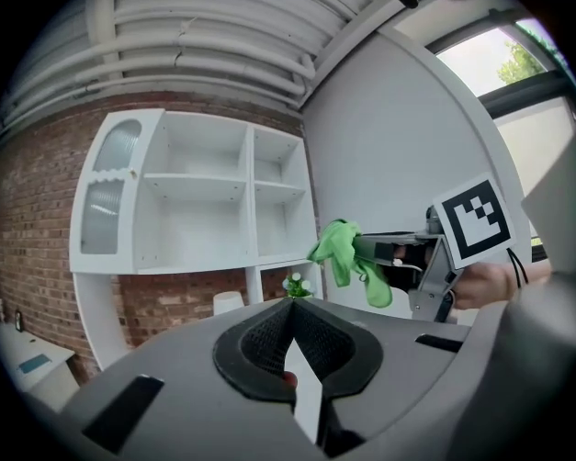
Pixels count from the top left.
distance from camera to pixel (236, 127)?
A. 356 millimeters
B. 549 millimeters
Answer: B
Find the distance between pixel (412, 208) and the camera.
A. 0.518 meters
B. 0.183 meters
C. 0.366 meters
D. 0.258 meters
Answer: A
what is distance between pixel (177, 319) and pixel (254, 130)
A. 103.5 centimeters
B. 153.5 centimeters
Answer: A
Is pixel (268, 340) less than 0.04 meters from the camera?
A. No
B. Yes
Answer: A
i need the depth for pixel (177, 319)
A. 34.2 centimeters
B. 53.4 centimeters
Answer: B
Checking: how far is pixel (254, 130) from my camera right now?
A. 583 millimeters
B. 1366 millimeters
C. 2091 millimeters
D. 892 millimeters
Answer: A
